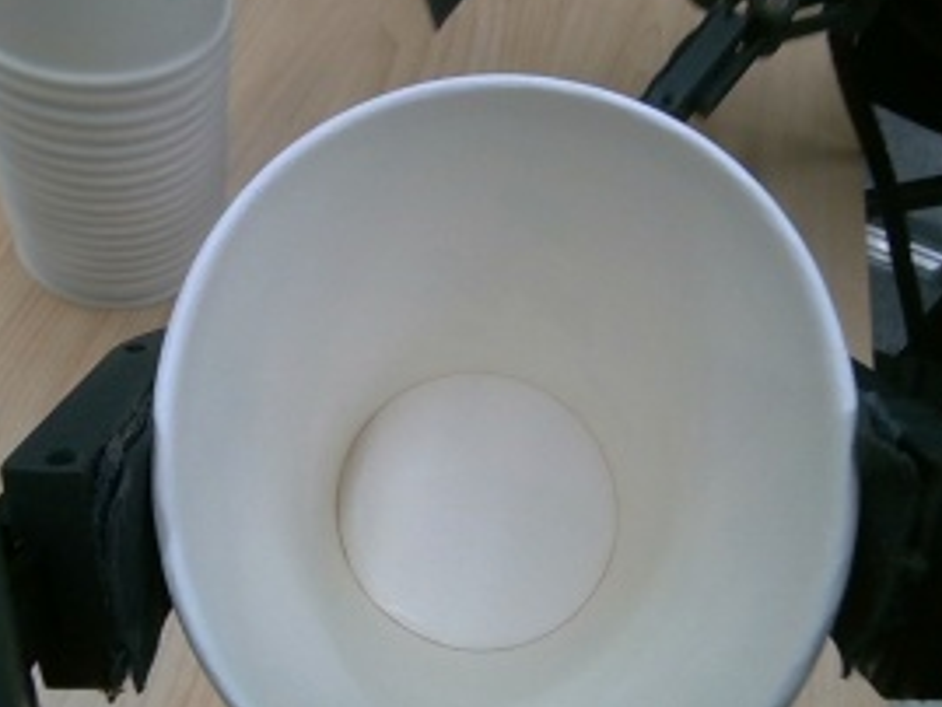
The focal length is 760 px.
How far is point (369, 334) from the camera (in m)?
0.111
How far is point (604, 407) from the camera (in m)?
0.117
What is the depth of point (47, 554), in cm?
7.0
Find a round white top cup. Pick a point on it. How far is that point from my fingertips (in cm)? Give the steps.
Where the fingertips would meet: pixel (453, 414), depth ≈ 11.4 cm
Round white top cup: pixel (506, 383), depth ≈ 13.0 cm
Forward = object depth - fingertip depth = 13.0 - 11.4 = 1.6 cm
Right of the fingertips ≈ 1.0 cm
Down from the fingertips ≈ -0.4 cm
Total distance = √(forward² + right² + down²) = √(1.6² + 1.0² + (-0.4)²) = 1.9 cm
